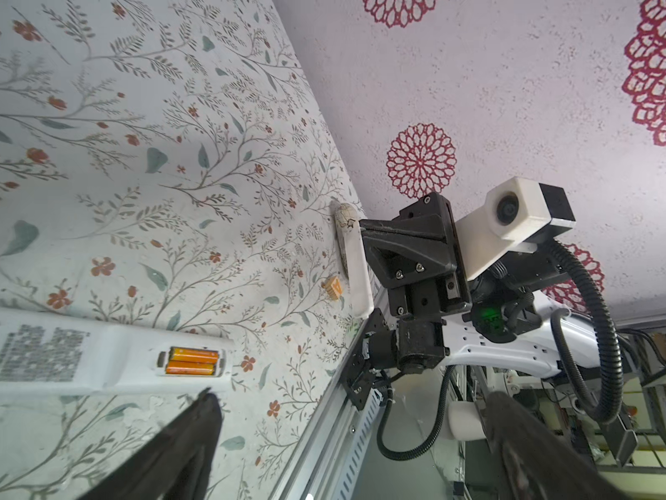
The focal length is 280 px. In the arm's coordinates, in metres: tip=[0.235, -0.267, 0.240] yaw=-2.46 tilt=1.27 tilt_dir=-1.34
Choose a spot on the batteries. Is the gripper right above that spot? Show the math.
Batteries: at (192, 361)
Where the gripper would land: (90, 428)
Offset right in the image ~ 0.052 m
Offset up in the image ~ 0.052 m
Image right, in the arm's axes = (cos(yaw), sin(yaw)) = (cos(-2.46), sin(-2.46)) = (-0.777, -0.630)
Image up, in the arm's axes = (-sin(yaw), cos(yaw)) = (0.630, -0.777)
Move = offset right * image right + offset up * image up = 0.052 * (-0.777, -0.630) + 0.052 * (0.630, -0.777) = (-0.008, -0.073) m
Goal = tip + move = (0.235, -0.267) + (-0.008, -0.073) = (0.227, -0.340) m
Length of the move = sqrt((-0.008)**2 + (-0.073)**2) = 0.073 m
Lined up (within 0.02 m)? 0.073 >= 0.02, so no
